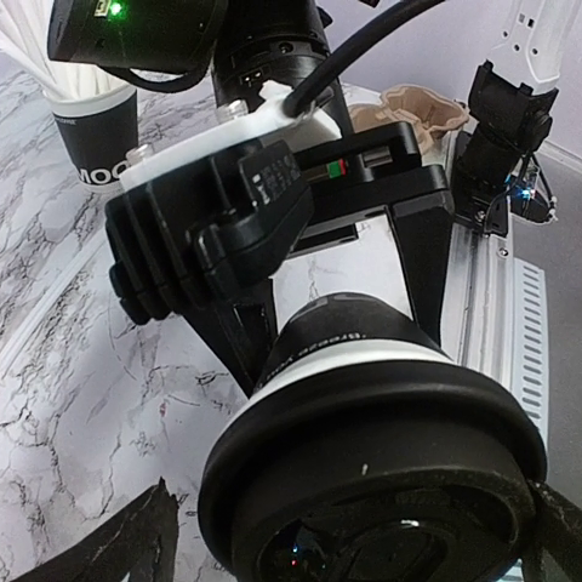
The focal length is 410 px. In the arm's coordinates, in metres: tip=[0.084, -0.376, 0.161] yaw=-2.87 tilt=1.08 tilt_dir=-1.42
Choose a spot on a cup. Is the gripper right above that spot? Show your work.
Cup: at (97, 126)
Where the gripper would land: (347, 512)
Gap right in the image ~ -0.192 m
Gap up in the image ~ 0.266 m
Image right, in the arm's axes = (cos(yaw), sin(yaw)) = (cos(-2.87), sin(-2.87)) = (-0.963, -0.268)
Image up, in the arm's axes = (-sin(yaw), cos(yaw)) = (0.268, -0.963)
Move = gap right * image right + gap up * image up = -0.192 * (-0.963, -0.268) + 0.266 * (0.268, -0.963) = (0.256, -0.205) m
Target = tip + move = (0.084, -0.376) + (0.256, -0.205) = (0.340, -0.581) m
Distance to move = sqrt(0.256**2 + (-0.205)**2) = 0.328 m
Lined up (within 0.02 m)? 0.328 >= 0.02, so no
